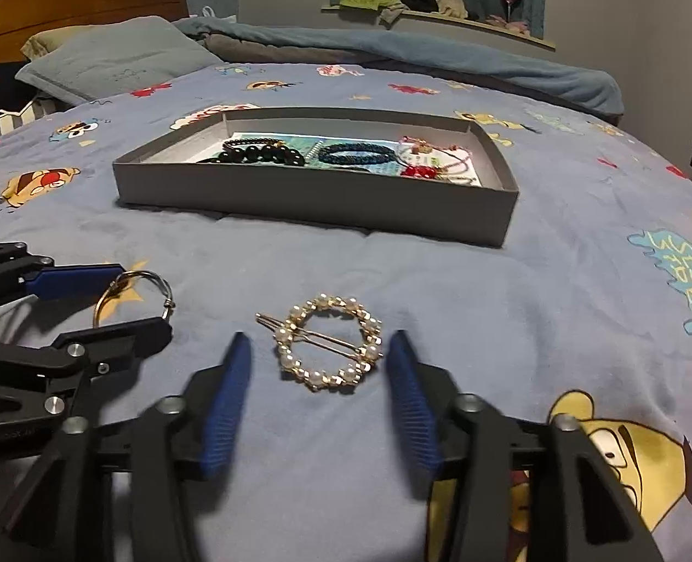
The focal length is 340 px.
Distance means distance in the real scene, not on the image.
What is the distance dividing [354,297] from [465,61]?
1.17m

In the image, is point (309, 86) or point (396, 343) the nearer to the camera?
point (396, 343)

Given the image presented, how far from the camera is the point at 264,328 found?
134 mm

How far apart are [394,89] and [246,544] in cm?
81.2

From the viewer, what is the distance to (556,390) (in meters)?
0.11

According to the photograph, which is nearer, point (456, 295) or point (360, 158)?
point (456, 295)

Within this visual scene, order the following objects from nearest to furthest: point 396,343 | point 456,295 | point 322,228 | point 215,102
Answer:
1. point 396,343
2. point 456,295
3. point 322,228
4. point 215,102

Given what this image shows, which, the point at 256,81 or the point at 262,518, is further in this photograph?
the point at 256,81

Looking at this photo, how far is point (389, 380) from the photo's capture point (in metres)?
0.12

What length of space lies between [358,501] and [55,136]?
0.69 meters

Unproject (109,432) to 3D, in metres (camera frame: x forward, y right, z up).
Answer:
(0.064, -0.059, -0.040)

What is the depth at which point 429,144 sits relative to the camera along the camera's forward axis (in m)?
0.33

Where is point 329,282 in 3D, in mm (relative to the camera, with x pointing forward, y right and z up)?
(155, -8, -1)

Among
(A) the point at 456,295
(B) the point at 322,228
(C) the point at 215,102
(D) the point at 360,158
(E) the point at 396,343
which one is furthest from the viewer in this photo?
(C) the point at 215,102

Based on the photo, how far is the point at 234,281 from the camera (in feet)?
0.51

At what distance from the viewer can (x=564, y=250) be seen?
18.5 centimetres

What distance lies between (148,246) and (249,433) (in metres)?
0.13

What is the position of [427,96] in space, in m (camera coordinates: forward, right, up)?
(0.625, 0.180, 0.385)

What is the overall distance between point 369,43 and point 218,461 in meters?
1.26

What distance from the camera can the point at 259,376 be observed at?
118mm

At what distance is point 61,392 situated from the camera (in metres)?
0.08

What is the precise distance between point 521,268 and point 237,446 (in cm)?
16.0

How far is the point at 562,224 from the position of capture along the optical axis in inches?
8.49
